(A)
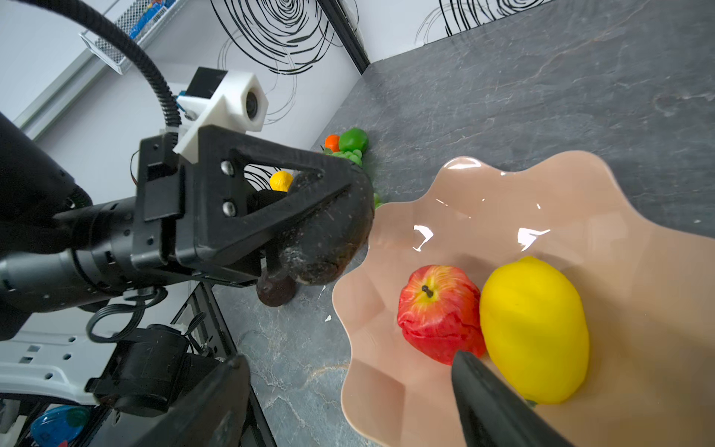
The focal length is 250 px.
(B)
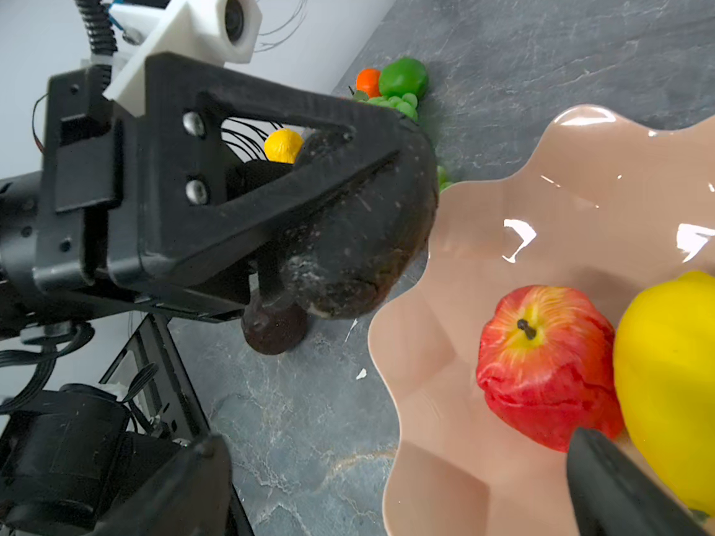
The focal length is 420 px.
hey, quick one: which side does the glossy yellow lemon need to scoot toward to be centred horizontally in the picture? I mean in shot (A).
Left.
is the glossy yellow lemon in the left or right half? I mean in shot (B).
Right.
